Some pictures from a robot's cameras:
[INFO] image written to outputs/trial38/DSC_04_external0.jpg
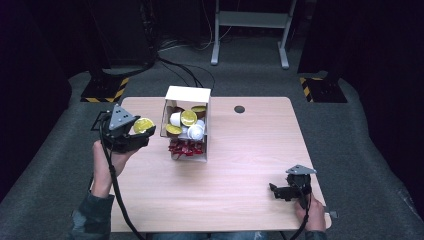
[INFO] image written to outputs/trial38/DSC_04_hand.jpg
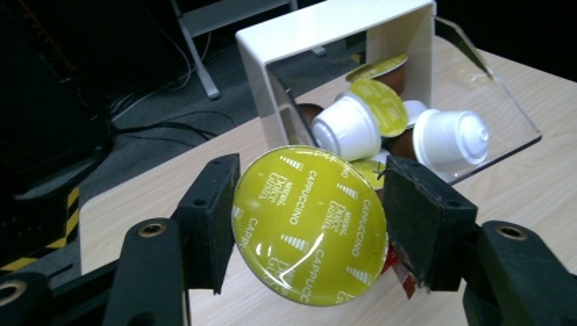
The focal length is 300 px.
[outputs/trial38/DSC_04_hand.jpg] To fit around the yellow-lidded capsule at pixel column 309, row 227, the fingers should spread 4.9 cm.
